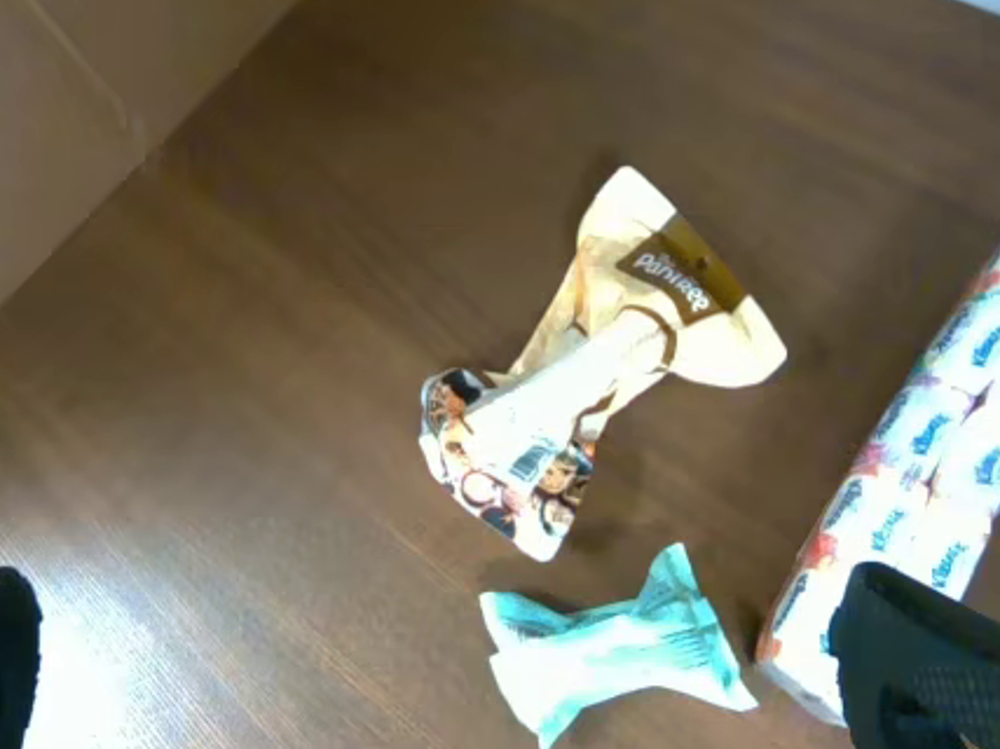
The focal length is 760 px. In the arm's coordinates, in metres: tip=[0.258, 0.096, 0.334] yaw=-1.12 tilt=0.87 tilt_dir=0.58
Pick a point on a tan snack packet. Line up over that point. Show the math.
Tan snack packet: at (654, 314)
Where the gripper would land: (557, 654)
Gap right in the image ≈ 0.062 m
Gap up in the image ≈ 0.179 m
Image right, in the arm's axes = (cos(yaw), sin(yaw)) = (cos(-1.12), sin(-1.12)) = (0.436, -0.900)
Image up, in the arm's axes = (-sin(yaw), cos(yaw)) = (0.900, 0.436)
Move = gap right × image right + gap up × image up = 0.062 × (0.436, -0.900) + 0.179 × (0.900, 0.436) = (0.188, 0.022) m
Target = tip + move = (0.258, 0.096) + (0.188, 0.022) = (0.446, 0.118) m
Length of the move = √(0.188² + 0.022²) = 0.189 m
Lined up to begin with (within 0.02 m)? 0.189 ≥ 0.02, so no
